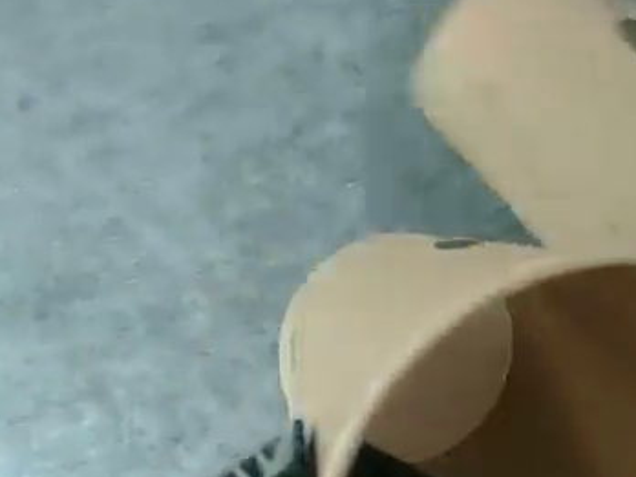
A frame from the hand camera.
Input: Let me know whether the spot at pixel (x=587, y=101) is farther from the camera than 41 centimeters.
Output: No
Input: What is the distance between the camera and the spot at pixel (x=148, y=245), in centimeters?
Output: 27 centimeters
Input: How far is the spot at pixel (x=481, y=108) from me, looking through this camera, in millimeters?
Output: 208 millimeters
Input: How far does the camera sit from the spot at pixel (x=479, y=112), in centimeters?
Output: 21 centimeters
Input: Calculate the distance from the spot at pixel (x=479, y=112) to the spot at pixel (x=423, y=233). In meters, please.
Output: 0.05 meters
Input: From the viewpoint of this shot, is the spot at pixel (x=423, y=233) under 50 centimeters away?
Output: Yes
